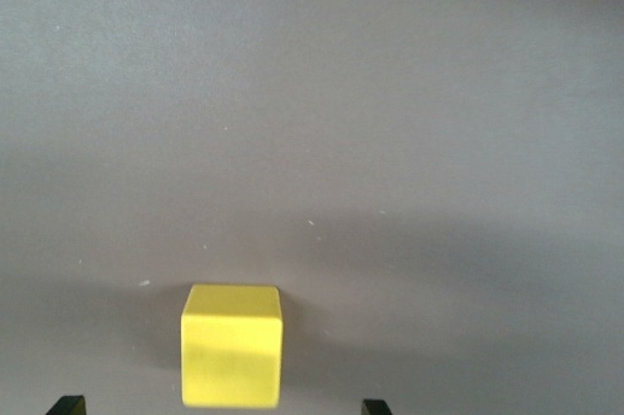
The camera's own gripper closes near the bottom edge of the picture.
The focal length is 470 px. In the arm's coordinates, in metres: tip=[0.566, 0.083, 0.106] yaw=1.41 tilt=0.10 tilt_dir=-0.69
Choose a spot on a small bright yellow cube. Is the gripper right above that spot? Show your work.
Small bright yellow cube: at (229, 322)
Spot straight below the gripper: (242, 336)
Offset right in the image ≈ -0.006 m
Offset up in the image ≈ 0.007 m
Image right, in the arm's axes = (cos(yaw), sin(yaw)) = (cos(1.41), sin(1.41)) = (0.160, 0.987)
Image up, in the arm's axes = (-sin(yaw), cos(yaw)) = (-0.987, 0.160)
Move = offset right * image right + offset up * image up = -0.006 * (0.160, 0.987) + 0.007 * (-0.987, 0.160) = (-0.008, -0.005) m
Goal = tip + move = (0.566, 0.083) + (-0.008, -0.005) = (0.558, 0.078) m
Distance to move = sqrt((-0.008)^2 + (-0.005)^2) = 0.009 m
Lined up (within 0.02 m)? 0.009 < 0.02, so yes
